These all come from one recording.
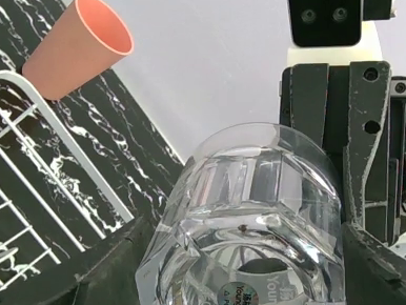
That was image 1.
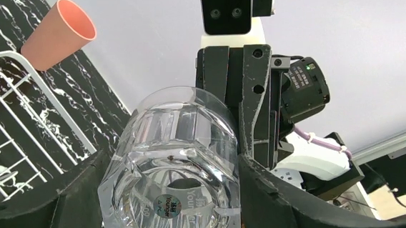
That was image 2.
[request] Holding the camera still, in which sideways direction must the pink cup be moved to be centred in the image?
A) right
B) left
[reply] A) right
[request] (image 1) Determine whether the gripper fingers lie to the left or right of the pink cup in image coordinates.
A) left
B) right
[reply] B) right
